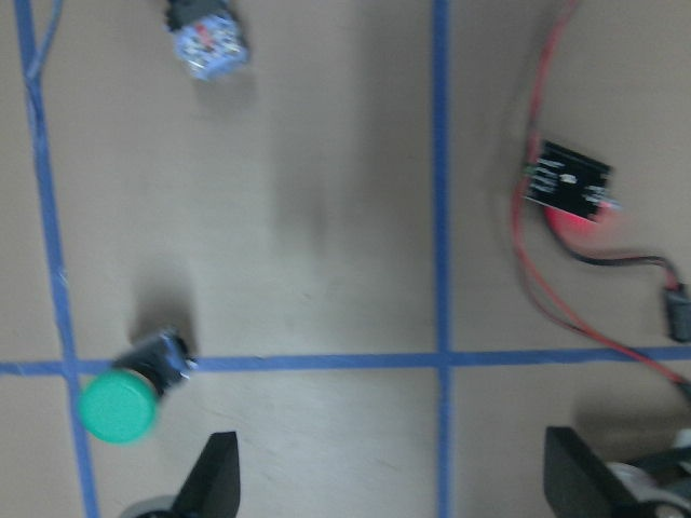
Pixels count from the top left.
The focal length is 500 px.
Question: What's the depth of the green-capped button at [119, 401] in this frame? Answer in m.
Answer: 0.245m from the camera.

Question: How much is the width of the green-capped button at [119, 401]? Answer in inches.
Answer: I'd say 1.4in.

